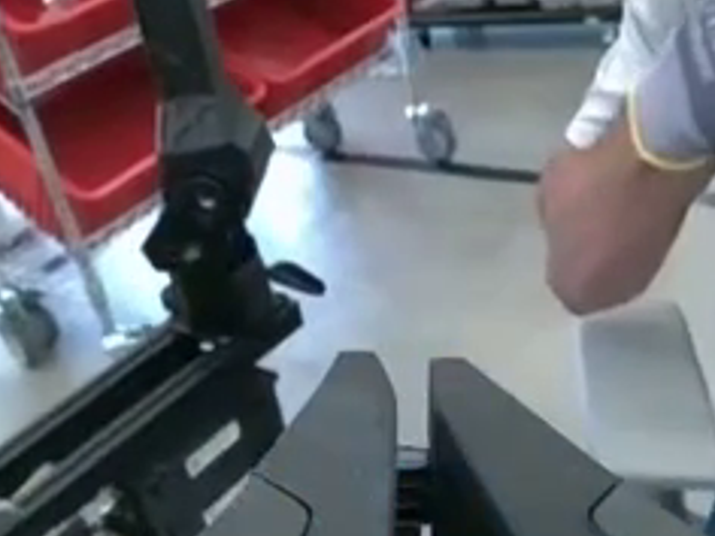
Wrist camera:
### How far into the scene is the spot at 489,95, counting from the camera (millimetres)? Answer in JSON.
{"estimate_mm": 3122}

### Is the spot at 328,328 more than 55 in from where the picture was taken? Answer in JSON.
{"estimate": true}

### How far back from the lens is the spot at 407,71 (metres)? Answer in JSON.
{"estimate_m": 3.140}

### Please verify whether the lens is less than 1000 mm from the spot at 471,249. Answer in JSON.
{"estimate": false}

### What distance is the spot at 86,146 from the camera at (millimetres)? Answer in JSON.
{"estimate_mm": 1928}

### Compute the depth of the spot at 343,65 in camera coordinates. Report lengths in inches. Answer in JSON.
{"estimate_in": 98.2}

